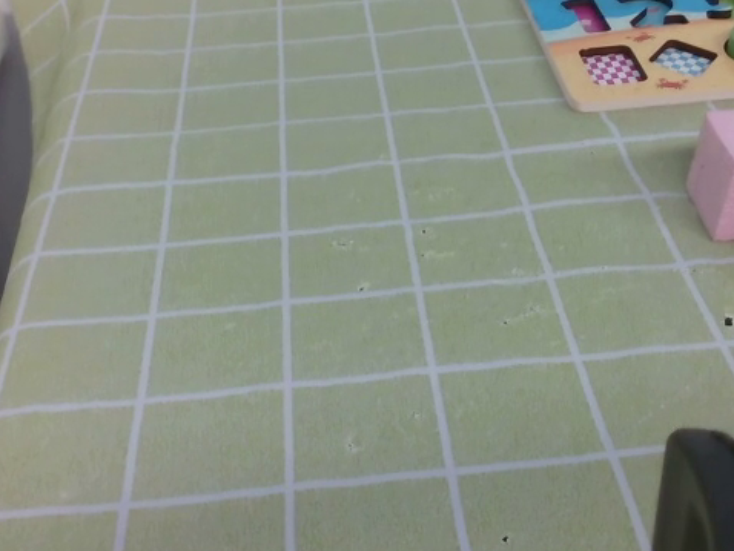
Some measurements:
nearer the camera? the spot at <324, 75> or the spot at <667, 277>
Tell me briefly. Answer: The spot at <667, 277>.
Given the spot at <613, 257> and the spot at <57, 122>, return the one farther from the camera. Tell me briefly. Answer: The spot at <57, 122>.
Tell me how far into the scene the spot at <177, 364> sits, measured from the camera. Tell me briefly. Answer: Maybe 12.5 inches.
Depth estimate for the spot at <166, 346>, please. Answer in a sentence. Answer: It's about 12.7 inches away.
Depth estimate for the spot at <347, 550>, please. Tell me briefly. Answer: 10.3 inches from the camera.
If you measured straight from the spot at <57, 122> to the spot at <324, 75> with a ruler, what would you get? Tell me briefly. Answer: Estimated: 5.2 inches.
